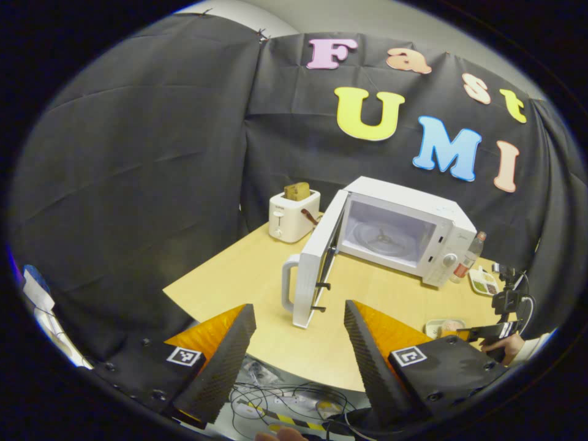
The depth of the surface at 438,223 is 46.0 centimetres.
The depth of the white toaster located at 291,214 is 70.5 centimetres.
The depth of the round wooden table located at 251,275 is 58.2 centimetres.
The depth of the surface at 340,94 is 78.2 centimetres.
